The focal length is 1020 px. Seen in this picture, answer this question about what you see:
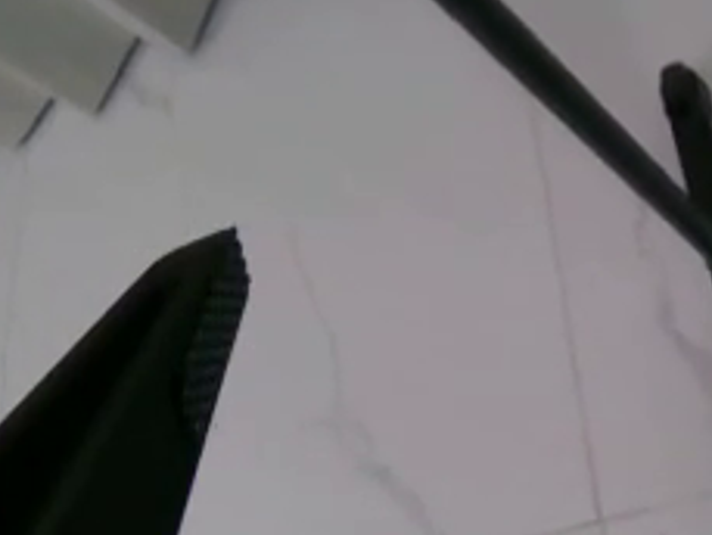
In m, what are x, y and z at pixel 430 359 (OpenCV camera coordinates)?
(0.075, 0.090, 0.980)

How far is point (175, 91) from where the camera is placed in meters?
1.38

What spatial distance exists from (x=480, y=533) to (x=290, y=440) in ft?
0.83

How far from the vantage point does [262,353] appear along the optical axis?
44.14 inches

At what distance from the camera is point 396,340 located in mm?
1016

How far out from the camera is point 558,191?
3.128ft

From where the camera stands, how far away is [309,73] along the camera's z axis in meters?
1.23

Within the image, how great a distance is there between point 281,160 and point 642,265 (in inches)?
19.52

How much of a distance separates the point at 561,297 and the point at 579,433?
131mm

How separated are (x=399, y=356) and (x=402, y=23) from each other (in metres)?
0.40

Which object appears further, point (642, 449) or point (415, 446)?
point (415, 446)

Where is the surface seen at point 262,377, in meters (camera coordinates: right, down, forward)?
(-0.094, 0.119, 1.112)

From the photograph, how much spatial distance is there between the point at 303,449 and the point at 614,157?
1.724 feet

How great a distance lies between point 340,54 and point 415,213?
259 mm

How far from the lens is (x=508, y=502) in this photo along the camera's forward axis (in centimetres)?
87.4

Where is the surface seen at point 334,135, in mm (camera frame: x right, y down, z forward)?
(-19, -149, 1171)

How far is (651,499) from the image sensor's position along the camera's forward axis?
790mm

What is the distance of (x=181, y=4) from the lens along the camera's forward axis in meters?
1.35

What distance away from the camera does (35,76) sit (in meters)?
1.41

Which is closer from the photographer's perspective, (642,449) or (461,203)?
(642,449)
